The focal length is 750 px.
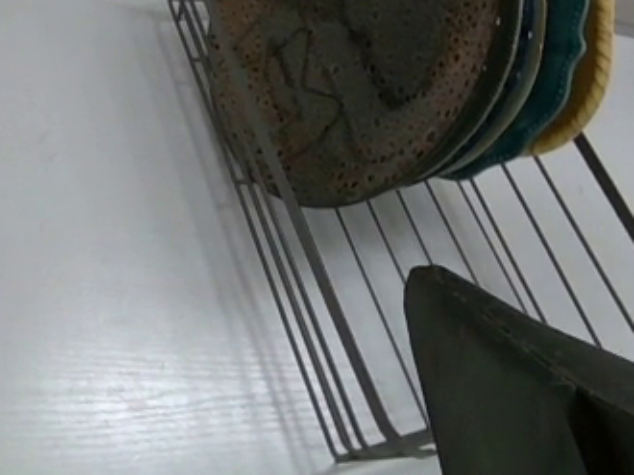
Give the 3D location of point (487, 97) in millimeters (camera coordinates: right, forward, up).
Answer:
(98, 451, 82)

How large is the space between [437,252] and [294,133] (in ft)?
0.518

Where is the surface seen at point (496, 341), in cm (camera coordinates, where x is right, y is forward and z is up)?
(2.4, 10.6, -1.4)

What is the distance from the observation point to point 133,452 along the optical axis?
0.422 m

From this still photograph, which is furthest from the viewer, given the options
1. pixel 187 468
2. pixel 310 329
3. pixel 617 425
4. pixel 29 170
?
pixel 310 329

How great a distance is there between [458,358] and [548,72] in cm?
39.7

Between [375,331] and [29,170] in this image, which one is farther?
[375,331]

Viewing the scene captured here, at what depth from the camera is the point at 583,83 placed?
1.615 ft

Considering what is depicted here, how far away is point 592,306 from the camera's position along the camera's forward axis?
2.097ft

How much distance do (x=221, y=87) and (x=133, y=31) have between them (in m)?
0.092

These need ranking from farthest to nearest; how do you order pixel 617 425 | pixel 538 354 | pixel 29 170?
1. pixel 29 170
2. pixel 538 354
3. pixel 617 425

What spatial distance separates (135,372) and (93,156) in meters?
0.154

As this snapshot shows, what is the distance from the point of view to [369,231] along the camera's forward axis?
57.5 cm

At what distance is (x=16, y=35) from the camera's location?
0.518 m

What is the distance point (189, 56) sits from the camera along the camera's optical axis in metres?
0.575

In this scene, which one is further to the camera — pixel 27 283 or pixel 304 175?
pixel 304 175

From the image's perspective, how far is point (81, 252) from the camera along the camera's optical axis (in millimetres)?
464

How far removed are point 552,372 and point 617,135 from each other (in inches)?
29.03

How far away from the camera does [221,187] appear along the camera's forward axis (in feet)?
1.756

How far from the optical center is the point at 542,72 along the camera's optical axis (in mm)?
481

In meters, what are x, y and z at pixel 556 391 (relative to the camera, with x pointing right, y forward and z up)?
(0.026, 0.088, -0.017)

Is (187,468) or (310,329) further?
(310,329)

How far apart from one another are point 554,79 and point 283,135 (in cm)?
17.5
